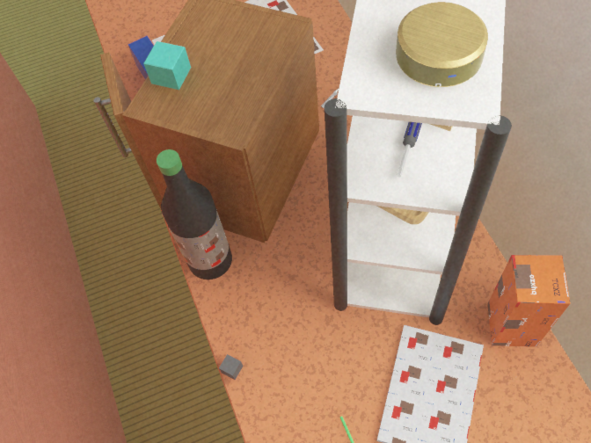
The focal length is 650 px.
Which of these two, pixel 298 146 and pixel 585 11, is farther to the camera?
pixel 298 146

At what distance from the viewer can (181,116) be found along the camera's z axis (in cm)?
92.6

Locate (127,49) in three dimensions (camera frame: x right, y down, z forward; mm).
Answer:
(-352, -359, 1372)

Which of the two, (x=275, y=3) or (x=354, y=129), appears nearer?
(x=354, y=129)

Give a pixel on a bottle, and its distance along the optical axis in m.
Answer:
(193, 220), 0.934 m

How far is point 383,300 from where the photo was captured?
1050mm

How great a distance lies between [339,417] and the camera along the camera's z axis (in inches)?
38.35

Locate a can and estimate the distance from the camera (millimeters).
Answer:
[441,44], 608 millimeters

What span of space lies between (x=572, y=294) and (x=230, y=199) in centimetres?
72.4

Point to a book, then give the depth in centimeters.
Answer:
[431, 389], 97.3 centimeters

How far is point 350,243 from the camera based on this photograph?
920 mm

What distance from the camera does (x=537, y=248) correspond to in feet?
4.456

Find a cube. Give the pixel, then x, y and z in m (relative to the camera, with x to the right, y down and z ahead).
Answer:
(167,65), at (-0.178, -0.218, 0.915)

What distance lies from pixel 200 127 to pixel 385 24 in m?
0.337

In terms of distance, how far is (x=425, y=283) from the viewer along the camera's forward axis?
1.059 metres

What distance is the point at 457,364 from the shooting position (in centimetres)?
98.9

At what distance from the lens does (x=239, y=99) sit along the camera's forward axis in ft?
3.062

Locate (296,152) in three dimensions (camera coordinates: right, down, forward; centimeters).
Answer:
(0.2, -12.0, 113.5)

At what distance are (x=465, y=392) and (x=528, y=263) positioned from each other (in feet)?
0.736

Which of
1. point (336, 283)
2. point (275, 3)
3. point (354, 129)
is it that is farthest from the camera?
point (275, 3)

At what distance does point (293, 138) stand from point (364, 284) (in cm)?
26.9
